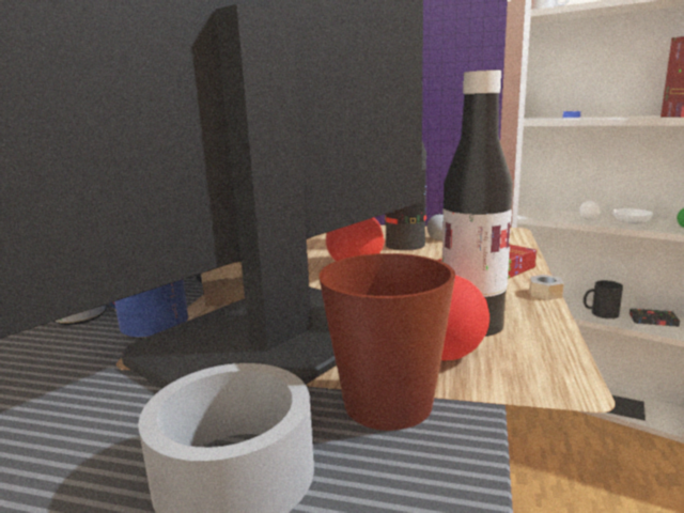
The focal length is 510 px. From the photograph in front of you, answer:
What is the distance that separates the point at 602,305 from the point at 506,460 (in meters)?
1.447

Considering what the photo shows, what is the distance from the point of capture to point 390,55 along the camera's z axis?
1.780ft

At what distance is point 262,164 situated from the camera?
0.397 m

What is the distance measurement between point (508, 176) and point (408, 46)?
0.728 ft

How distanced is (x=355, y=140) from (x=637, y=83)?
1.331 m

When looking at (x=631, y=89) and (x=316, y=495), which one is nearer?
(x=316, y=495)

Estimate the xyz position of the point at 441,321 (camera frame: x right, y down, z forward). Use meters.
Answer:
(0.063, 0.041, 0.322)

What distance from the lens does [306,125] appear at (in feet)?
1.520

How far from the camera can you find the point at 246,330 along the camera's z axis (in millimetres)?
475

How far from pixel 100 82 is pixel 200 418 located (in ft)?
0.730

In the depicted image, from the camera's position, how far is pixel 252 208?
0.401 m

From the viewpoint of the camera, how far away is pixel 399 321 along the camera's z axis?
30.4 centimetres

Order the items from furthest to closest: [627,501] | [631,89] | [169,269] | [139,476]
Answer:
[631,89], [627,501], [169,269], [139,476]

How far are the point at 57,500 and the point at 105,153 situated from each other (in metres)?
0.211

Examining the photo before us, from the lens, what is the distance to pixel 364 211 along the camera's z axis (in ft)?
1.812

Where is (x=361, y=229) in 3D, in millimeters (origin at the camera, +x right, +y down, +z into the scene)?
(25, -34, 636)

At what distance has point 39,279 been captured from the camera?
31.0 cm

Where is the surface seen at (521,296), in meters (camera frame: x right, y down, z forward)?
(0.196, 0.044, 0.555)

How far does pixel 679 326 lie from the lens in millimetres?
1502

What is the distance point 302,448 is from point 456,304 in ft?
0.568

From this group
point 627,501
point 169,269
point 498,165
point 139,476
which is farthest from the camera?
point 627,501

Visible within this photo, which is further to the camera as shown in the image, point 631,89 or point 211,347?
point 631,89

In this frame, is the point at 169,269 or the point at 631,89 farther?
the point at 631,89
